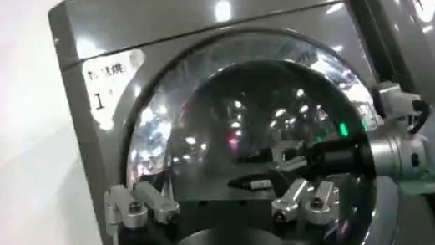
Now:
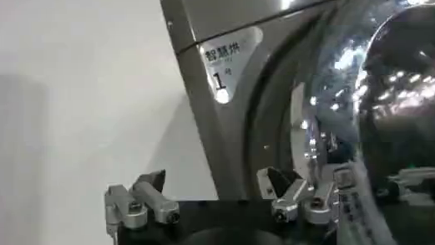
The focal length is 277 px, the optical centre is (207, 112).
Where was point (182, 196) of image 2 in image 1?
hidden
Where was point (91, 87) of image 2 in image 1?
[4, 93]
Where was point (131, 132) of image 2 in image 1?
[47, 142]
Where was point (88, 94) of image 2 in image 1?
[0, 101]
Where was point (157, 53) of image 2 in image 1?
hidden
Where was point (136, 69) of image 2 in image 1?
[57, 77]
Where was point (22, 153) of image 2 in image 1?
out of view
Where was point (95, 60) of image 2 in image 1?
[11, 64]
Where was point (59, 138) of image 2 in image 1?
out of view
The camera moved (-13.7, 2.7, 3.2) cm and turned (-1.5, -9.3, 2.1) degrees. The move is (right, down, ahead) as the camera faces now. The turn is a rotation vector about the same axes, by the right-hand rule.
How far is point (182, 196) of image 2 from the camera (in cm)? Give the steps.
Match in image 1: hidden, so can't triangulate
Depth by eye: about 116.4 cm
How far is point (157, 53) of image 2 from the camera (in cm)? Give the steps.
Match in image 1: hidden, so can't triangulate
Depth by eye: about 126.4 cm
